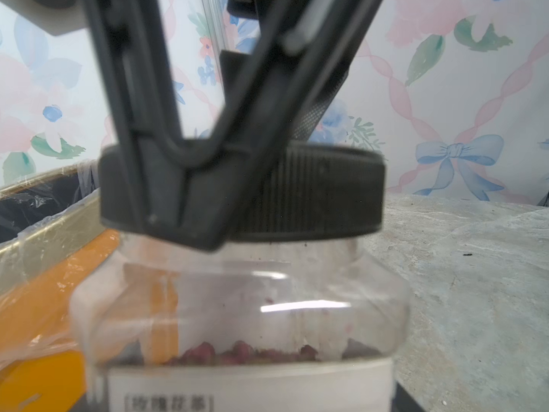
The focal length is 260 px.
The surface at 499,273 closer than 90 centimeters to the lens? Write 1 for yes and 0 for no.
1
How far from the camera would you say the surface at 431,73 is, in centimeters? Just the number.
55.7
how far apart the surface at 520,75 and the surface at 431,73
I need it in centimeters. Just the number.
13.0
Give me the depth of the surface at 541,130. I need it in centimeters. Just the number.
52.2
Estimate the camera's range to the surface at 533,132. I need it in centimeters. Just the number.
52.9
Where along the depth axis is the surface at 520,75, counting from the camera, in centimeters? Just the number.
50.0
